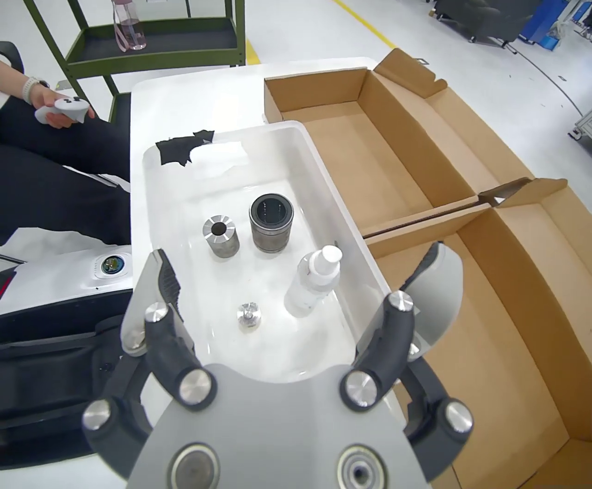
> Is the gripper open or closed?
The gripper is open, with its two fingers spread apart.
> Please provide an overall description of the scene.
A two-fingered gripper is positioned above a white bin containing metallic cylindrical parts and a white bottle. Open cardboard boxes are on the right, while a seated person holding a white device is on the left. A green shelving cart and a pale floor with yellow lines are visible in the background.
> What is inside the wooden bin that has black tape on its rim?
The bin with black tape on its rim is white and appears to be plastic rather than wooden, and it holds several metallic items and a white bottle.
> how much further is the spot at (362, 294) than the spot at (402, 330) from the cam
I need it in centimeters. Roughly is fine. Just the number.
15
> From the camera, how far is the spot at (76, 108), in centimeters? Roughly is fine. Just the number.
43
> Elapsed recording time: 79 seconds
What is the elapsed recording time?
The elapsed recording time is 79 seconds.
